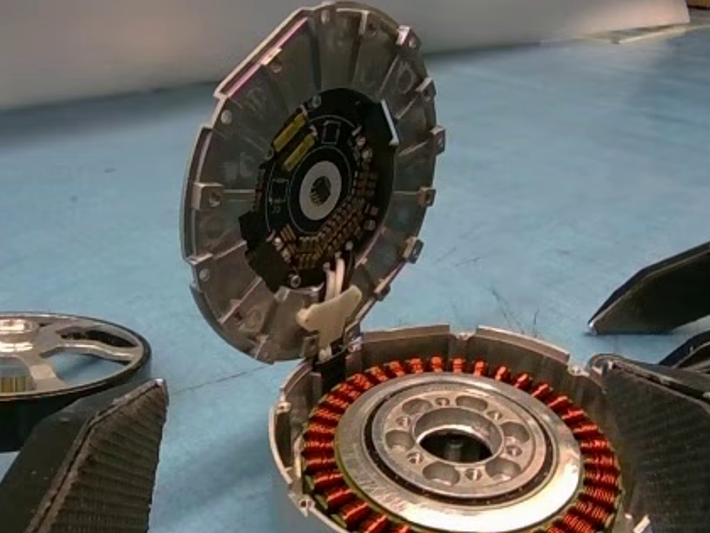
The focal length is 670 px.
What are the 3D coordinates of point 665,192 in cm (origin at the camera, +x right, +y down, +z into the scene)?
(18.9, -4.5, 42.0)

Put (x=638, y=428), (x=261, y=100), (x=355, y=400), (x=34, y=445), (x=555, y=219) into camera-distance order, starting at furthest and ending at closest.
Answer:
(x=555, y=219)
(x=355, y=400)
(x=261, y=100)
(x=638, y=428)
(x=34, y=445)

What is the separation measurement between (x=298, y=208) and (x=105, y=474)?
10.7cm

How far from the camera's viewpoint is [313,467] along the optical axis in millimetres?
162

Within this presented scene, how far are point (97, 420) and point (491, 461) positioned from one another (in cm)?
10.6

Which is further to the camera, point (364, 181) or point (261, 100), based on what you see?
point (364, 181)

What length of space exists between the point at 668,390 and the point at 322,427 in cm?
10.3

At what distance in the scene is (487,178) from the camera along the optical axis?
41.9 centimetres

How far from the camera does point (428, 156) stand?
20.5 centimetres

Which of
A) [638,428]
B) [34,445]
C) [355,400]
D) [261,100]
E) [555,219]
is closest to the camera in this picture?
[34,445]

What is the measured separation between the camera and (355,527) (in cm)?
14.8

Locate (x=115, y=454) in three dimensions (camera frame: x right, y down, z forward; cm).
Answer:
(-3.0, 2.4, 8.3)

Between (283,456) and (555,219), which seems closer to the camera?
(283,456)

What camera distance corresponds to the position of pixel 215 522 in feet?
0.58

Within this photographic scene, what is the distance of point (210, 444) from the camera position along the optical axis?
0.21 metres

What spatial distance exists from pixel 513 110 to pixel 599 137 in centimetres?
8.0

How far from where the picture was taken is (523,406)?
0.595 feet

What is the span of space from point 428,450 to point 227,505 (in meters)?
0.06

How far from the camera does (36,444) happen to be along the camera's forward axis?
7.5cm

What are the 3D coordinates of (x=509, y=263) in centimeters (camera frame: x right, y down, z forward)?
(7.3, -0.1, 32.4)

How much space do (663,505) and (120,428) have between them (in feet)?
0.24

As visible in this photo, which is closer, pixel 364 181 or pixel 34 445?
pixel 34 445

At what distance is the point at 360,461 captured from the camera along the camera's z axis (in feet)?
0.53
